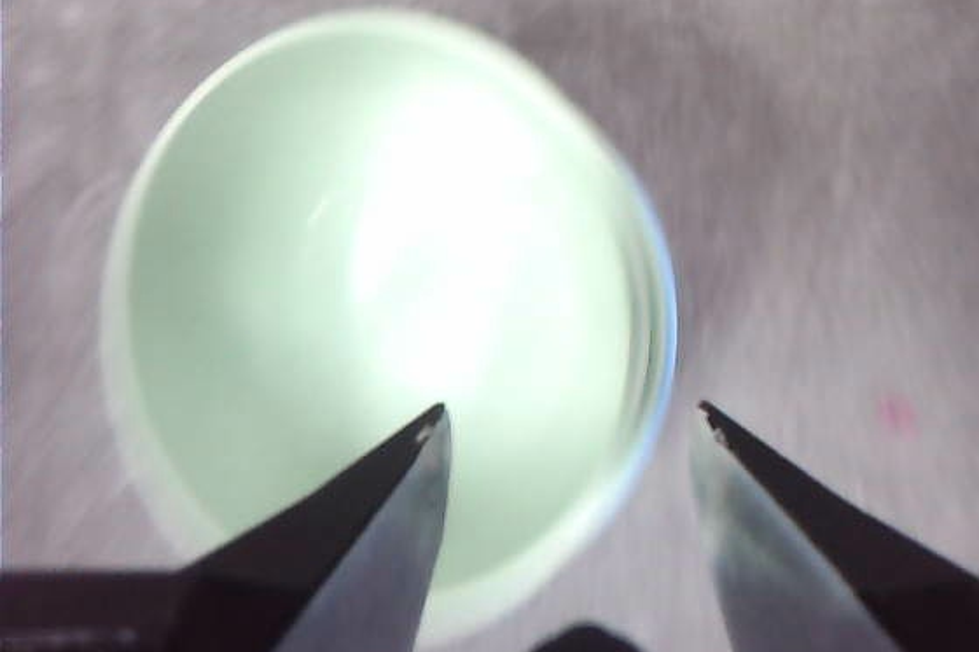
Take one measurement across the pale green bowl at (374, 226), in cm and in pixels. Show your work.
Real span ≈ 13.9 cm
Edge pixels: (121, 214), (662, 416)
Span in the image = √((662 - 121)² + (416 - 214)²) = 577 px
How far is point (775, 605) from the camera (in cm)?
9.6
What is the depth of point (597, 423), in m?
0.213
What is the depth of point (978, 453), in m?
0.214
